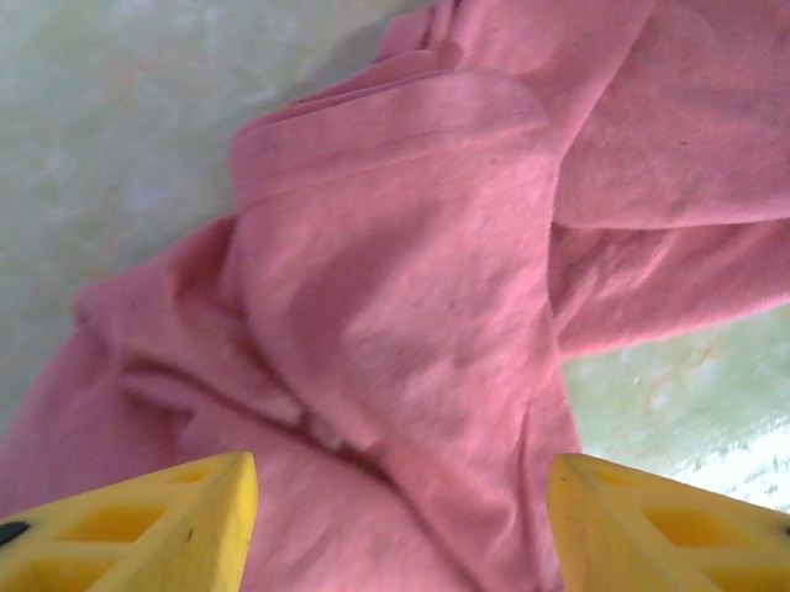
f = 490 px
Prompt: Tell me the sideways offset of the pink t-shirt at pixel column 407, row 308 relative to the end effector.
Response: right: 2 millimeters

Prompt: Along the approach vector, what's the offset from the TCP to the pink t-shirt at pixel column 407, row 308?
Response: about 70 millimeters

